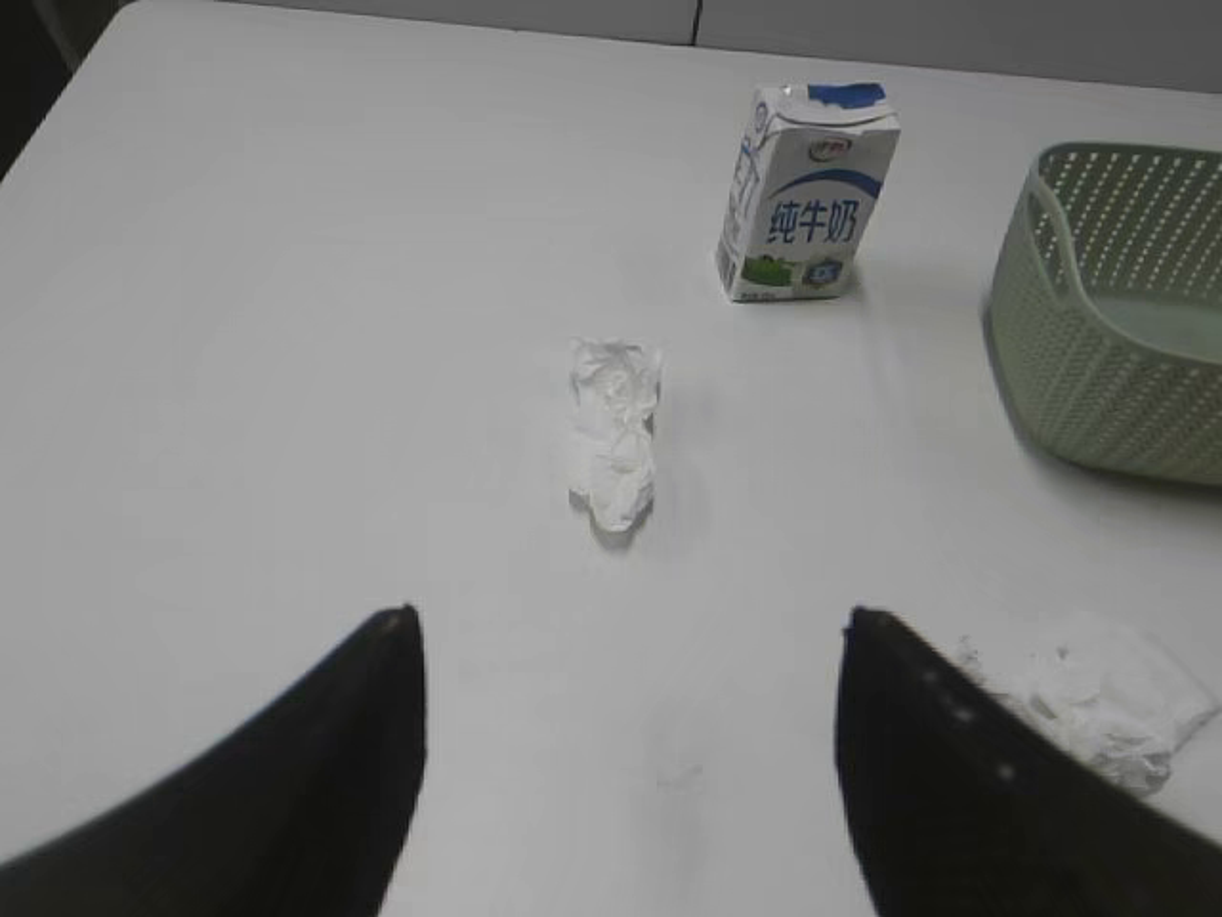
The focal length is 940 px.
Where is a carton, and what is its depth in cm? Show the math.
Location: (802, 193)
Endpoints: (779, 300), (832, 87)
Size in the image = √((832 - 779)² + (300 - 87)²) = 219 px
Actual size ≈ 10.9 cm
Depth = focal length × actual size / size in the image = 940 × 10.9 / 219 = 46.8 cm
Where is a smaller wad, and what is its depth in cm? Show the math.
Location: (615, 432)
Endpoints: (568, 437), (652, 442)
Size in the image = √((652 - 568)² + (442 - 437)²) = 84 px
Actual size ≈ 3.7 cm
Depth = focal length × actual size / size in the image = 940 × 3.7 / 84 = 41.4 cm
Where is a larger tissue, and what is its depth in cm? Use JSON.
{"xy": [1089, 692], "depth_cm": 35.9}
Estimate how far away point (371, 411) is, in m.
0.430
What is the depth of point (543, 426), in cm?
43.2
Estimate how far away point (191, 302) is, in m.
0.464
